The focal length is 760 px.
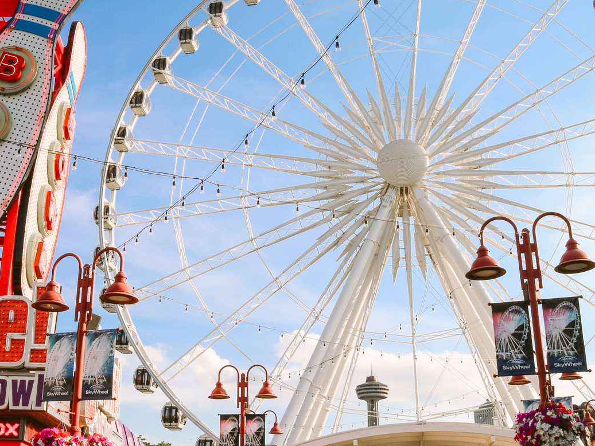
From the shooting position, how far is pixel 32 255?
22352mm

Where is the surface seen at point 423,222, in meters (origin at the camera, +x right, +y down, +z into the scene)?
(4.44, -0.02, 26.73)

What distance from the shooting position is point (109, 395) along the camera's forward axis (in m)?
13.5

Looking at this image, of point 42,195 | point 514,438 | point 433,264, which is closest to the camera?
point 514,438

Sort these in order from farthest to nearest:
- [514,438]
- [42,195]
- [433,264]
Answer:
[433,264], [42,195], [514,438]

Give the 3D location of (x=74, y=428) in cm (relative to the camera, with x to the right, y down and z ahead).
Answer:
(-375, 345, 1247)

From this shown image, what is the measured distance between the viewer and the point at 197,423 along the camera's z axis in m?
25.6

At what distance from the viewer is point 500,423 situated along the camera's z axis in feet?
105

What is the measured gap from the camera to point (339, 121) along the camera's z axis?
90.3ft

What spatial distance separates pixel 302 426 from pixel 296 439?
50 cm

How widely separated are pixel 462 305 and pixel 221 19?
1296cm

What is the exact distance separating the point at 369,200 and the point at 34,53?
40.7 ft

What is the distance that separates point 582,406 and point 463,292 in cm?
511

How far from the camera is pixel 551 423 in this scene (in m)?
11.0

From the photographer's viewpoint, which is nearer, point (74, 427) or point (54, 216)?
point (74, 427)

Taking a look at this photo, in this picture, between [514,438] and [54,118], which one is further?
[54,118]

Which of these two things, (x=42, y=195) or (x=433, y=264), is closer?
(x=42, y=195)

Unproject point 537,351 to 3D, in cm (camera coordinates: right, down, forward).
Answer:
(378, 202, 1190)

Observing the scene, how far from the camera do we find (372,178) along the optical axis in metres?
27.3

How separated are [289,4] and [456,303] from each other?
39.7ft

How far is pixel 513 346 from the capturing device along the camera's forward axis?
12.3 meters

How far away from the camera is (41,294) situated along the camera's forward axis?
13.1 meters

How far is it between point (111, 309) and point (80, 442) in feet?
41.8
